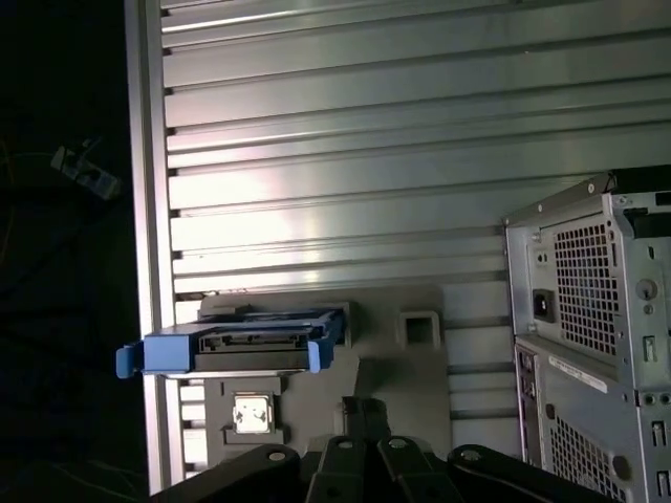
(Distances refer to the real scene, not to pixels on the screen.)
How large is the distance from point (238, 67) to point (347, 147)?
0.132 meters

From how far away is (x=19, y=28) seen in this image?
52.59 inches

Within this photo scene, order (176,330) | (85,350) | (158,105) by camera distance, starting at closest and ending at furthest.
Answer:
(176,330)
(158,105)
(85,350)

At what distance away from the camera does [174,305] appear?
0.392 metres

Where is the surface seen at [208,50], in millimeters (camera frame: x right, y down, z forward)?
(-123, -199, 396)

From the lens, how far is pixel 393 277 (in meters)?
0.371

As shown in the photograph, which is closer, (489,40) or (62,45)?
(489,40)

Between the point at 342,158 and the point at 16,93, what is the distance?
1.469 m

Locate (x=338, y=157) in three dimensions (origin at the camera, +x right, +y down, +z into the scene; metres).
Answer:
(0.002, -0.091, 0.380)

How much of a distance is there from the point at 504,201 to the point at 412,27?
0.180 m

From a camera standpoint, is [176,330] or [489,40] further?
[489,40]

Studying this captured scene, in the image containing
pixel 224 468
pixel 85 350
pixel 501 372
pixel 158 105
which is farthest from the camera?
pixel 85 350

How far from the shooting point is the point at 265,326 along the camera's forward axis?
24.9cm

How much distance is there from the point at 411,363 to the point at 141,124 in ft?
1.113

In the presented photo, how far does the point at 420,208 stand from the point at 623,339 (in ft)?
0.673

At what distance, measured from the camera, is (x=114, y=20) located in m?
1.309

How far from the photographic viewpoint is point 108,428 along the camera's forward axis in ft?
4.151

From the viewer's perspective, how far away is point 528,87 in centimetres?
36.5

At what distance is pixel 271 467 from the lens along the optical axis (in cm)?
10.0

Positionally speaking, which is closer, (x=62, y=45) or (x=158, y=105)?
(x=158, y=105)

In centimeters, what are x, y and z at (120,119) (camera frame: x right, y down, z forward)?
(-67.6, -43.0, 128.9)

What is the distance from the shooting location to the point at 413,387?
36.1 centimetres

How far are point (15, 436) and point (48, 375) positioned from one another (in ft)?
0.734
